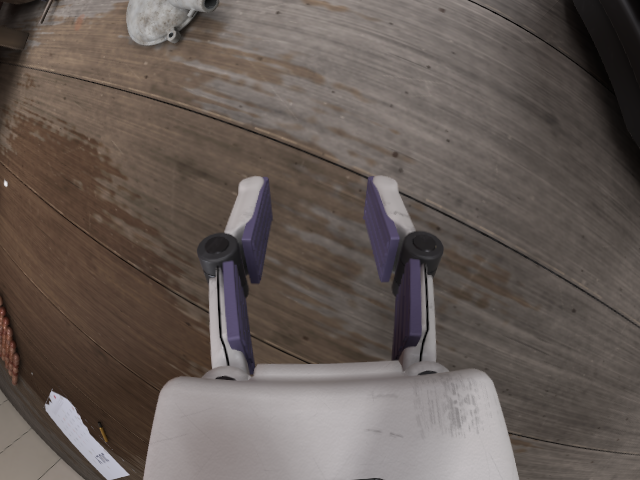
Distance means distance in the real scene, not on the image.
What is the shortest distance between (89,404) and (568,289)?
2.878 ft

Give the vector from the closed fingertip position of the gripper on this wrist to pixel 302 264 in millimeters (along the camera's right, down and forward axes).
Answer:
(-18, 37, 184)

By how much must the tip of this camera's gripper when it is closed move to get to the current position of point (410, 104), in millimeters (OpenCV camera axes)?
(87, -119, 133)

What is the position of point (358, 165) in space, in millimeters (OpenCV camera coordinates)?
(37, -72, 290)

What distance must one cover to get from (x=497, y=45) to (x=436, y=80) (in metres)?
0.085

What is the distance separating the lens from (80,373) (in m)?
0.460

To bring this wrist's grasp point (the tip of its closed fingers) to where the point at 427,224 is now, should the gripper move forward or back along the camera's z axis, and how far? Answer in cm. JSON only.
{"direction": "forward", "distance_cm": 15.3}

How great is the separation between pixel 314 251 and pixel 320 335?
0.097 meters

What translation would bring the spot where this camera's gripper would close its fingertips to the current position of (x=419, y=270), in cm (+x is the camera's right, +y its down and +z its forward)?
(3.2, 2.1, -4.1)

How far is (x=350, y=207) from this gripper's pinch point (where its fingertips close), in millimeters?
167

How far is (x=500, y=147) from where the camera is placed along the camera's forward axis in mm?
260

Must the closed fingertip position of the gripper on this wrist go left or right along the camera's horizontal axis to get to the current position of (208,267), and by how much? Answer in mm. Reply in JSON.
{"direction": "left", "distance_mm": 37}

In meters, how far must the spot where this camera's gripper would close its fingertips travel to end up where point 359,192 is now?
0.167

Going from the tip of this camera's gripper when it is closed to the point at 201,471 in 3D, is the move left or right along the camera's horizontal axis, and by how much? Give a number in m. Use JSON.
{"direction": "left", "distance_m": 0.020}

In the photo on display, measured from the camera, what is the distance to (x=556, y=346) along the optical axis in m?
0.285

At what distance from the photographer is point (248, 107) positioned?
29.7 cm

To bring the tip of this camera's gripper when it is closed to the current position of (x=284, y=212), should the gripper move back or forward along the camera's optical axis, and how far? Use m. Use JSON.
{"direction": "forward", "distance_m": 0.176}

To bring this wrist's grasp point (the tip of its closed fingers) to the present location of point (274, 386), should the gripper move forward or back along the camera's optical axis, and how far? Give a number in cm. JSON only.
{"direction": "back", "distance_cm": 8.2}

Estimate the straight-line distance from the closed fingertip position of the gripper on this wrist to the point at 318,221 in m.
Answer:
0.172

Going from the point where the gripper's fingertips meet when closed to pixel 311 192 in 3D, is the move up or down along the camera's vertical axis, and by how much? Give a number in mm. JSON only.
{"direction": "up", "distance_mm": 36}
